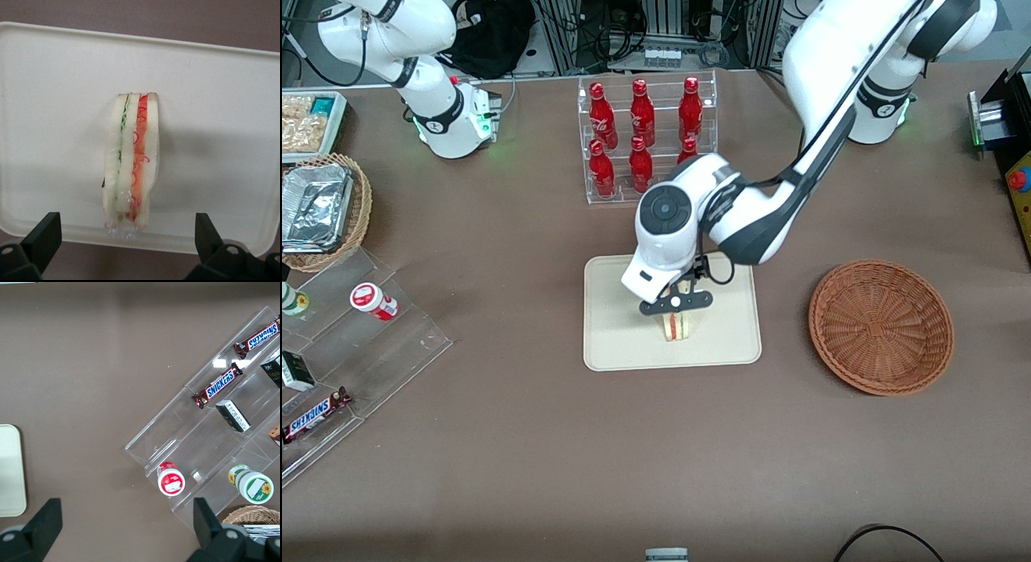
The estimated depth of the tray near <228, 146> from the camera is 28 cm.
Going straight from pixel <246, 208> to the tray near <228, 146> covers 9 cm.
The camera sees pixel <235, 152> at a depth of 28 cm.
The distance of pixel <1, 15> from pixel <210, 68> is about 24 cm.
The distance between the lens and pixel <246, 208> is 30 cm.
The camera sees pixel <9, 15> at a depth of 26 cm.
